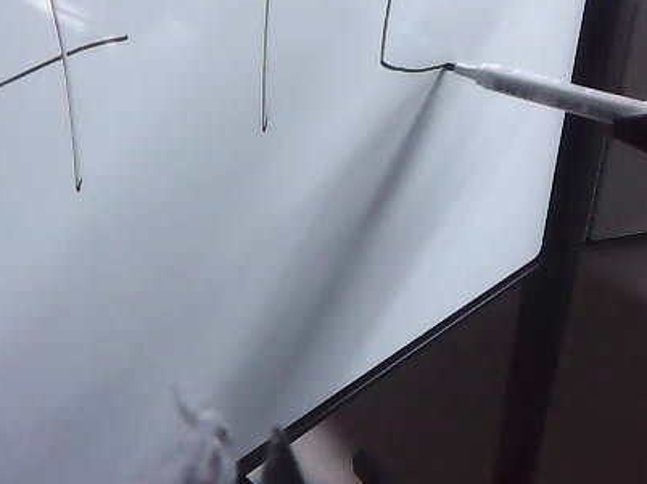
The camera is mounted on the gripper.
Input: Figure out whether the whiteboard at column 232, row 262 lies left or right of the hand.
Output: left
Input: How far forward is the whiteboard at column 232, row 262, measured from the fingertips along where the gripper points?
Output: 248 millimetres
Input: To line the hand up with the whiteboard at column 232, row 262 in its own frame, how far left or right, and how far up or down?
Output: left by 38 millimetres, down by 154 millimetres
